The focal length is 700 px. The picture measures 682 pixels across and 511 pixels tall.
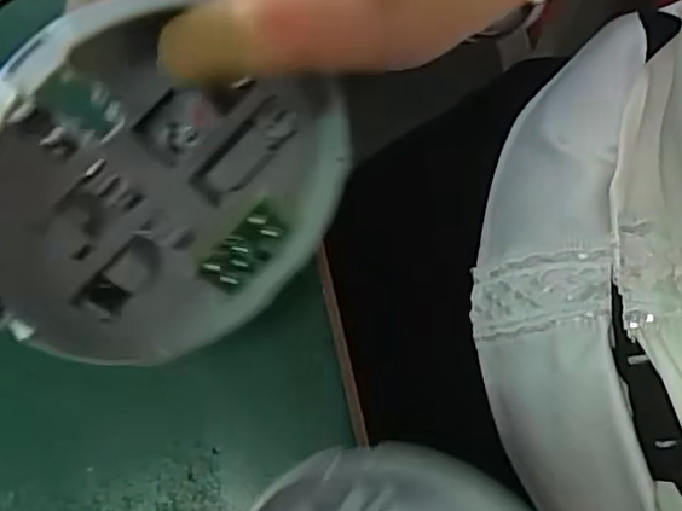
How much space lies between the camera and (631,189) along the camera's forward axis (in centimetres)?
26.9

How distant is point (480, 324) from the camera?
0.352 metres

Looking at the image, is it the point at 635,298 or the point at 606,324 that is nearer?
the point at 635,298

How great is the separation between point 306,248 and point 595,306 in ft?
0.467

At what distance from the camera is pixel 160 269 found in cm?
21.1

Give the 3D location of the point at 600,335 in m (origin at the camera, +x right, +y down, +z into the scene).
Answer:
(0.112, 0.035, 0.299)

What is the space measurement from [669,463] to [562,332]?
0.067m

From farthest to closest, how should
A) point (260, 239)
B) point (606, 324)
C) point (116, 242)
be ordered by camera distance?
1. point (606, 324)
2. point (260, 239)
3. point (116, 242)

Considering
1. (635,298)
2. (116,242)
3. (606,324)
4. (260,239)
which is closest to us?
(116,242)

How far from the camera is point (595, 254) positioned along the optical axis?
31.1 cm

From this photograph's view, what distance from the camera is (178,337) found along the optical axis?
0.226m

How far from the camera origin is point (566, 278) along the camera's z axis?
1.031 ft

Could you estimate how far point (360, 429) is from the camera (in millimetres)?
252

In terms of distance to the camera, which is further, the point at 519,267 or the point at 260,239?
the point at 519,267

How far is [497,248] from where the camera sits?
35.0 cm

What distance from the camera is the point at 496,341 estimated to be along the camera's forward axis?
340 millimetres

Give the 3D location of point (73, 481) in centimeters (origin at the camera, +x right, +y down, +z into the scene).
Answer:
(-9.4, 8.0, 25.1)

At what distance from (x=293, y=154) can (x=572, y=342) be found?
16.0 cm

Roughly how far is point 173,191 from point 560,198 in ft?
0.648

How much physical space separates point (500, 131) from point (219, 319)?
24.3cm

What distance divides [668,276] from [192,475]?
0.183m

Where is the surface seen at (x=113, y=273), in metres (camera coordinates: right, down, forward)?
(-0.064, 0.005, 0.200)
